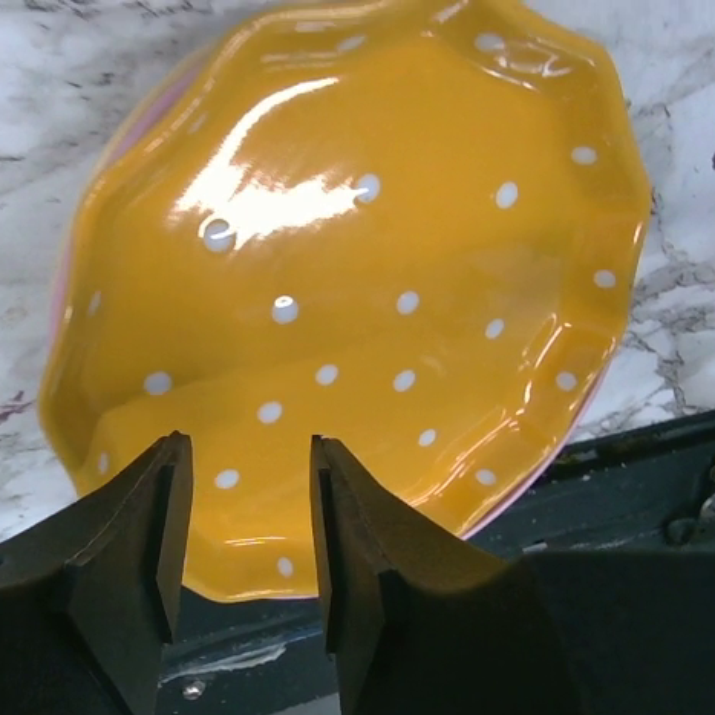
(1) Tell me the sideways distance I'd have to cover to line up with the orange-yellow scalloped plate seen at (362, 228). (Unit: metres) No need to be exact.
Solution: right 0.03 m
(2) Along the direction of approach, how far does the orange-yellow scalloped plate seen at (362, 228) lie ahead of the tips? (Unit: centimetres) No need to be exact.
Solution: 6 cm
